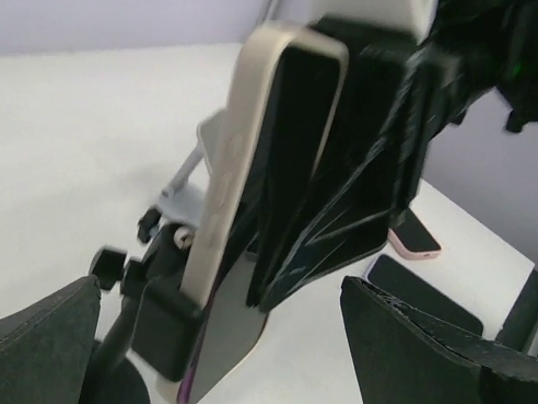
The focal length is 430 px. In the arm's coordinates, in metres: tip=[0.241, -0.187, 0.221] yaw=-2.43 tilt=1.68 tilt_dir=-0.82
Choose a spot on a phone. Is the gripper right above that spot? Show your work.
Phone: pixel (289, 65)
Where the gripper would land: (219, 286)
Gap right in the picture ≈ 0.001 m
Gap up in the picture ≈ 0.040 m
Picture right, in the arm's axes = (cos(yaw), sin(yaw)) = (cos(-2.43), sin(-2.43)) = (-0.757, -0.653)
Picture up, in the arm's axes = (-sin(yaw), cos(yaw)) = (0.653, -0.757)
Move = gap right × picture right + gap up × picture up = 0.001 × (-0.757, -0.653) + 0.040 × (0.653, -0.757) = (0.025, -0.031) m
Goal = tip + move = (0.241, -0.187) + (0.025, -0.031) = (0.266, -0.218) m
Distance to move = √(0.025² + (-0.031)²) = 0.040 m
Lined up (within 0.02 m)? 0.040 ≥ 0.02, so no
